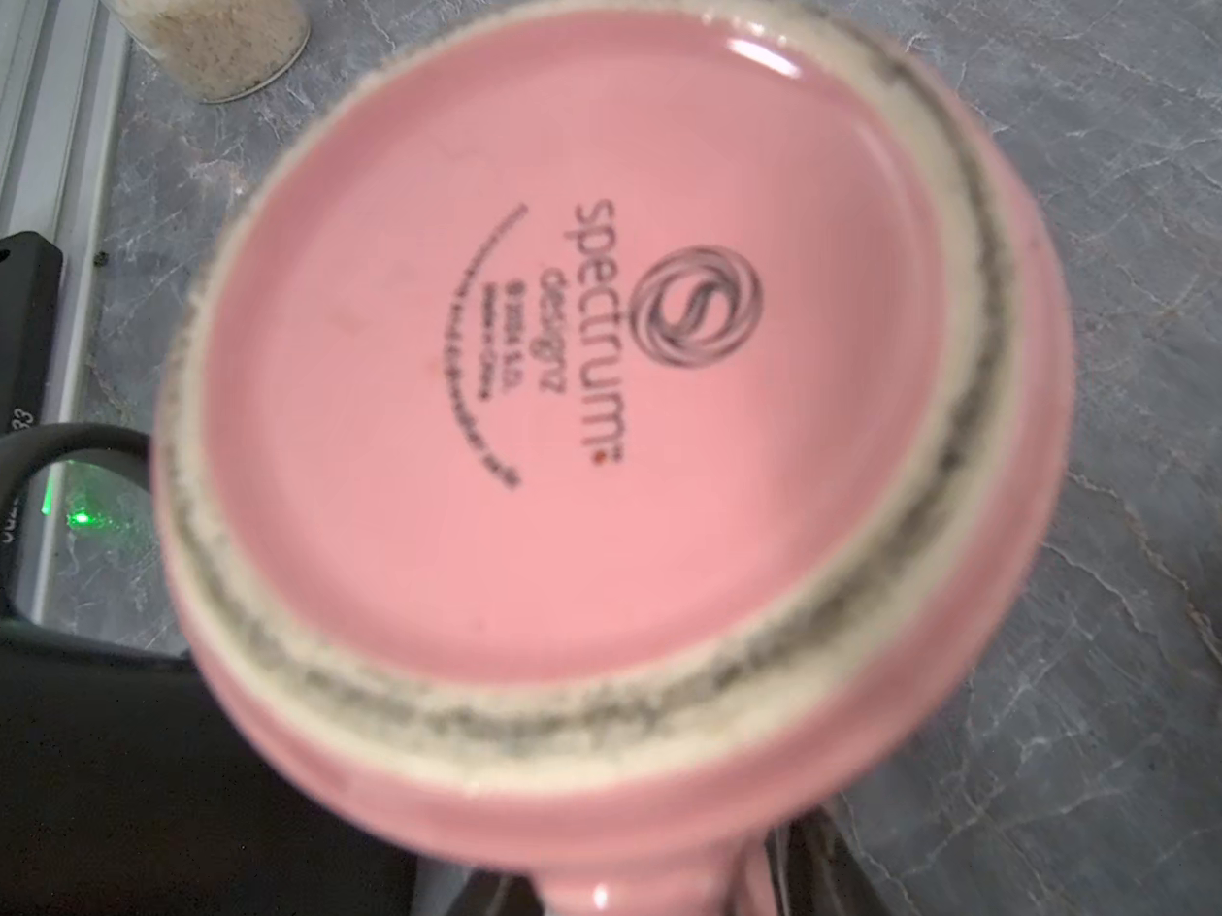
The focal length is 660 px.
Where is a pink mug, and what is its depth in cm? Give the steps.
Position in the image: (617, 397)
Endpoints: (189, 307), (976, 655)
Size in pixels = sqrt((976 - 189)**2 + (655 - 307)**2) = 861 px
Real size ~ 7.2 cm
Distance = focal length * real size / size in pixels = 660 * 7.2 / 861 = 5.5 cm
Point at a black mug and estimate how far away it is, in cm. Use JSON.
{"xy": [22, 878], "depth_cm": 7.4}
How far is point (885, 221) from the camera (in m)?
0.06
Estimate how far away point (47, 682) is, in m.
0.09
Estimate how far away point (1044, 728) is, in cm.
14.1
